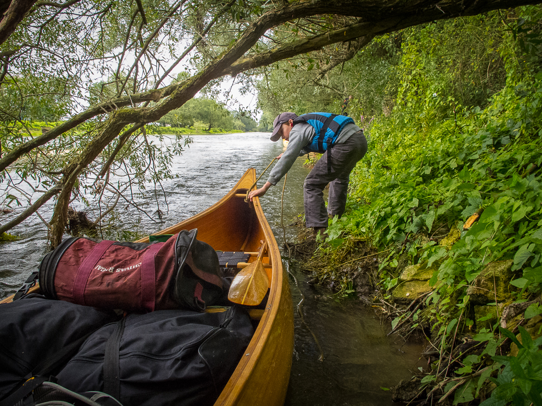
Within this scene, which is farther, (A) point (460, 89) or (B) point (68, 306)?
(A) point (460, 89)

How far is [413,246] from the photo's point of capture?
2.55m

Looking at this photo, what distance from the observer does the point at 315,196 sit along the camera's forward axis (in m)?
3.47

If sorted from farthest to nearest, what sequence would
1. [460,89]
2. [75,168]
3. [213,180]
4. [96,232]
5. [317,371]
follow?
[213,180], [460,89], [96,232], [75,168], [317,371]

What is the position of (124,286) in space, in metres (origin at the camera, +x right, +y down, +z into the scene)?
(-0.74, 0.42, 1.42)

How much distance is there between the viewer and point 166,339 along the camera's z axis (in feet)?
3.83

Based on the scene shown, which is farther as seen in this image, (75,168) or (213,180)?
(213,180)

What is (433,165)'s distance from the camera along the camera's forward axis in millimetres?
3226

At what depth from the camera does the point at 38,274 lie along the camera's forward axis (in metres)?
1.48

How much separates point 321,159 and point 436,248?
1.60 meters

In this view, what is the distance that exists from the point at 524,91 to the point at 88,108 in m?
4.62

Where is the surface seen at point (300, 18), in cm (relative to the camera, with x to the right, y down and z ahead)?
(27, -174, 273)

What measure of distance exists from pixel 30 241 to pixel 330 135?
4671 mm

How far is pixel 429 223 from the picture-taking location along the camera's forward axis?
2.31 meters

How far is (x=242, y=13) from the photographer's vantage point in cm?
299

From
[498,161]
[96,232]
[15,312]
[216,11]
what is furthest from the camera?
[96,232]

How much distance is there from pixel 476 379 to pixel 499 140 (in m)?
2.39

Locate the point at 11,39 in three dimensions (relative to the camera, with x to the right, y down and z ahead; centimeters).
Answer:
(-294, -185, 313)

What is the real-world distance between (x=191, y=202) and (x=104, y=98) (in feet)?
11.5

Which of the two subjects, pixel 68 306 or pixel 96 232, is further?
pixel 96 232

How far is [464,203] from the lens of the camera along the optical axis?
7.98 ft

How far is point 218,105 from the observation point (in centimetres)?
456

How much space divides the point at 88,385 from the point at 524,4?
3.98m
